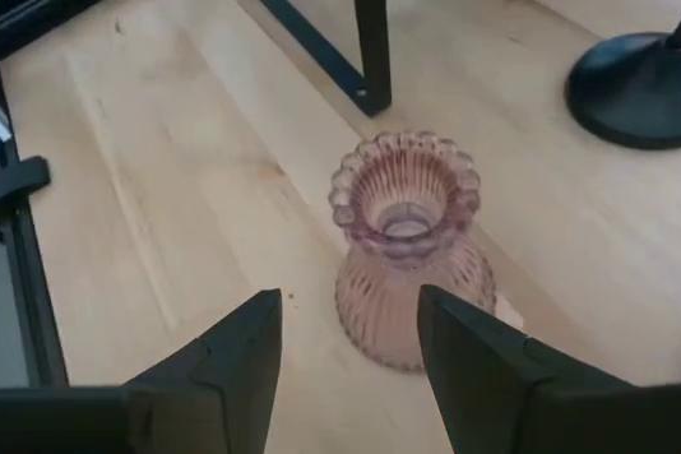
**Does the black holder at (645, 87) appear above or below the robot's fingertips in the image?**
above

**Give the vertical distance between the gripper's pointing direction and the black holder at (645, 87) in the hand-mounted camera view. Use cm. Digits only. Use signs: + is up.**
5.2

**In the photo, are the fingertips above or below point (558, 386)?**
above

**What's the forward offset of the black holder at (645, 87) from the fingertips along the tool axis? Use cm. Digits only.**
10.4

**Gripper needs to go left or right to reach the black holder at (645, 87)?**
right

